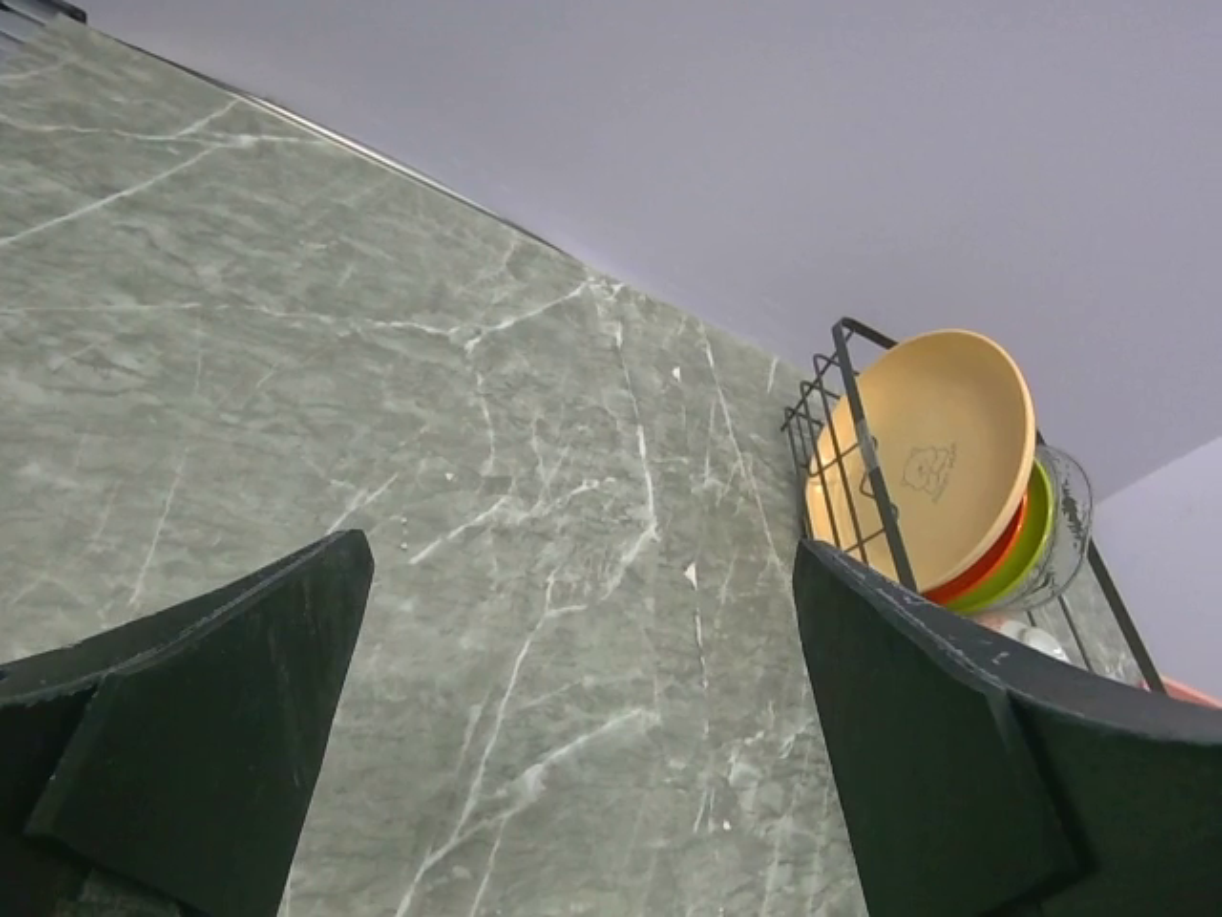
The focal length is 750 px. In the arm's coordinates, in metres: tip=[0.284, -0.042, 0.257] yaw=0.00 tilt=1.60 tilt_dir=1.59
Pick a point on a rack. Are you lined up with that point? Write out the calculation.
Rack: pixel (881, 507)
Spot straight below the gripper: (292, 842)
Error right in the image ≈ 0.287 m
Error up in the image ≈ 0.219 m
Image right, in the arm's axes = (cos(yaw), sin(yaw)) = (cos(0.00), sin(0.00)) = (1.000, 0.000)
Image up, in the arm's axes = (-sin(yaw), cos(yaw)) = (0.000, 1.000)
Move = error right * image right + error up * image up = 0.287 * (1.000, 0.000) + 0.219 * (0.000, 1.000) = (0.287, 0.219) m
Target = tip + move = (0.284, -0.042) + (0.287, 0.219) = (0.571, 0.177) m
Distance to move = sqrt(0.287^2 + 0.219^2) = 0.361 m
Lined up (within 0.02 m)? 0.361 >= 0.02, so no
